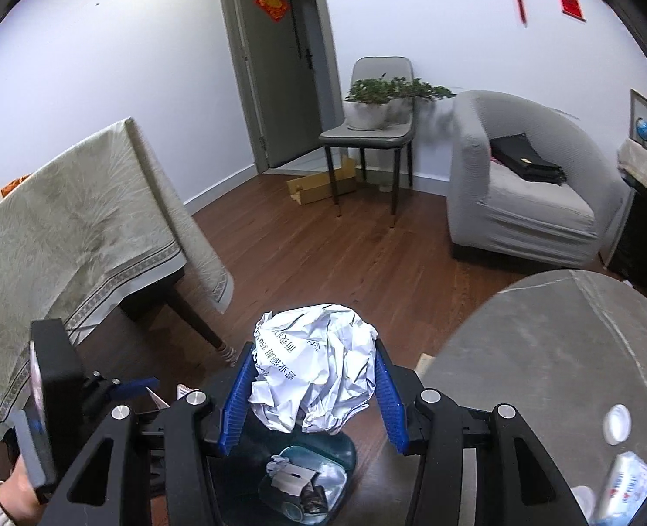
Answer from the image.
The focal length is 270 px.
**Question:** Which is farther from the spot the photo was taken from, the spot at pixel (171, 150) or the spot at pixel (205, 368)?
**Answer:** the spot at pixel (171, 150)

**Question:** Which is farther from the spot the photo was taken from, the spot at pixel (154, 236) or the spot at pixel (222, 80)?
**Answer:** the spot at pixel (222, 80)

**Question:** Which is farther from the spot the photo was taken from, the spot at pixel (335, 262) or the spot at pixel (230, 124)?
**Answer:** the spot at pixel (230, 124)

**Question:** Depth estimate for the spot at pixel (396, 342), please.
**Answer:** approx. 766mm

